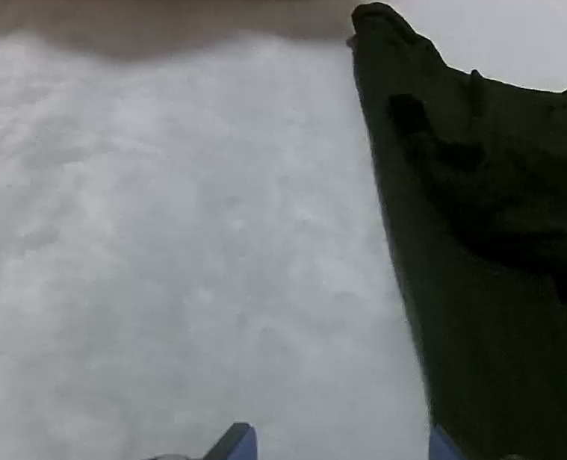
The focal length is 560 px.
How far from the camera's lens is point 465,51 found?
39.7cm

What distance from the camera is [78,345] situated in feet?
0.565

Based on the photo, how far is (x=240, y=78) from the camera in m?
0.295

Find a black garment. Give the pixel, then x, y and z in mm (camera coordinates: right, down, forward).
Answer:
(534, 263), at (113, 13, 234)

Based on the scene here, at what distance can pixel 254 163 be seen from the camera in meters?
0.250

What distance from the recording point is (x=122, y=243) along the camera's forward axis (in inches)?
8.03

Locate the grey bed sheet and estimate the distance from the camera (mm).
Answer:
(48, 189), 214 mm

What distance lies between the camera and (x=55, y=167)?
22.2cm

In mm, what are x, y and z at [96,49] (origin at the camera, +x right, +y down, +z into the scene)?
(-104, -101, 287)

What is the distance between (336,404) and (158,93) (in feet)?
0.575

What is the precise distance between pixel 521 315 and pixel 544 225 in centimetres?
5.3

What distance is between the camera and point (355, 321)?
20.4 cm

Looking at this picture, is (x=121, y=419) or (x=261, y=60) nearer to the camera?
(x=121, y=419)

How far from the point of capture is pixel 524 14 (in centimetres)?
51.3

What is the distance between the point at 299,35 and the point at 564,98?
0.199 meters

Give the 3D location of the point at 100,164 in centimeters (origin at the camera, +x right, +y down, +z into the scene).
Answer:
(-7.8, -2.9, 23.0)

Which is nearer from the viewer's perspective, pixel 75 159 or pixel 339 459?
pixel 339 459

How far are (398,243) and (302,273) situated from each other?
1.82 inches

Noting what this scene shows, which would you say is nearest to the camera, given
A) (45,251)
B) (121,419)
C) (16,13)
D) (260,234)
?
(121,419)
